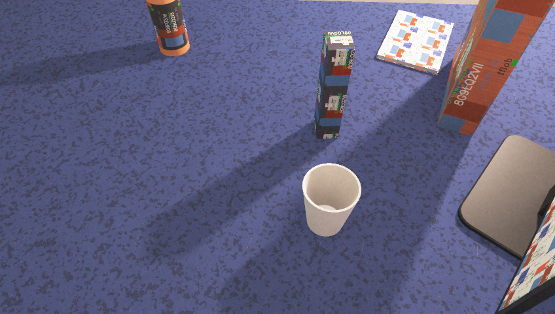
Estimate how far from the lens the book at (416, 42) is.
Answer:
~0.808 meters
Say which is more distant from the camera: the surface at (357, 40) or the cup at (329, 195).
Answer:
the surface at (357, 40)
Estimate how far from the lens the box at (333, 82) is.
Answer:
~0.556 meters
